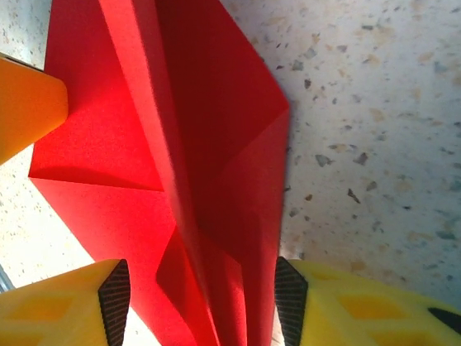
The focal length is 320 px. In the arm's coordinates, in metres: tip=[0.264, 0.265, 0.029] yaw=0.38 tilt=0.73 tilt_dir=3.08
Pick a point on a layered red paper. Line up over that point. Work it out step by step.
Layered red paper: pixel (153, 203)
Spot straight below the gripper: (229, 257)
Error right in the picture ≈ -0.029 m
Error up in the picture ≈ 0.014 m
Picture right, in the arm's axes = (cos(yaw), sin(yaw)) = (cos(0.38), sin(0.38)) = (0.929, 0.371)
Picture up, in the arm's axes = (-sin(yaw), cos(yaw)) = (-0.371, 0.929)
Move = error right × picture right + error up × picture up = -0.029 × (0.929, 0.371) + 0.014 × (-0.371, 0.929) = (-0.032, 0.002) m
New position = tip + move = (0.264, 0.265) + (-0.032, 0.002) = (0.232, 0.267) m
Length of the move = √((-0.032)² + 0.002²) = 0.032 m
Already lined up (within 0.02 m)? 0.032 ≥ 0.02, so no
